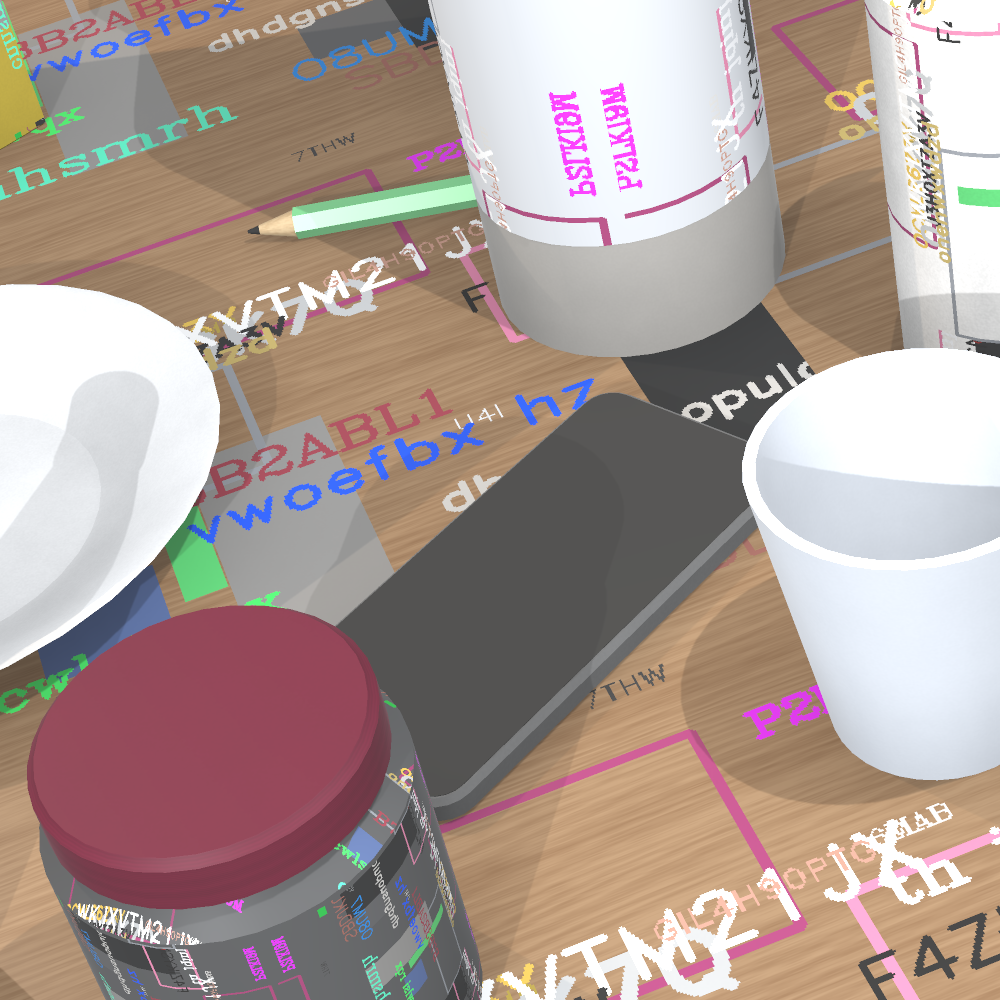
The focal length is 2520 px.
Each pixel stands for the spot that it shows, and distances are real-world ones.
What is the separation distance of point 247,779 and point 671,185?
266mm

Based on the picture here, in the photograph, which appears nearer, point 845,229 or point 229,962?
point 229,962

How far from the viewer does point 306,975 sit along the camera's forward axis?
502 mm

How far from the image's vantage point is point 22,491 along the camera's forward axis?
734 millimetres

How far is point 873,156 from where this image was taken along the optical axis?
785 mm

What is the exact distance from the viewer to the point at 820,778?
0.60 meters

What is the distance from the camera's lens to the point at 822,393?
0.58 metres

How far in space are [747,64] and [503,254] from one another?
90 mm

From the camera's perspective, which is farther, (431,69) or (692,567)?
(431,69)

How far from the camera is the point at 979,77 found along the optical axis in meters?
0.61

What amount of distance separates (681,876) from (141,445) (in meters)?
0.23

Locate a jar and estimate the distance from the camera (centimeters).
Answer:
(246, 820), 48.6 centimeters

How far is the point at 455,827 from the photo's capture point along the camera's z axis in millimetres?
607

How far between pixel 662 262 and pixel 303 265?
0.462 ft

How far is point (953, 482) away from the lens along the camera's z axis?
1.965ft

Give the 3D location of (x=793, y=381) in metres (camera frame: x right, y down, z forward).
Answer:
(0.083, -0.033, 0.709)

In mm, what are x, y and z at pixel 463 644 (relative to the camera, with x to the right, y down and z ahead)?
(-9, 37, 643)
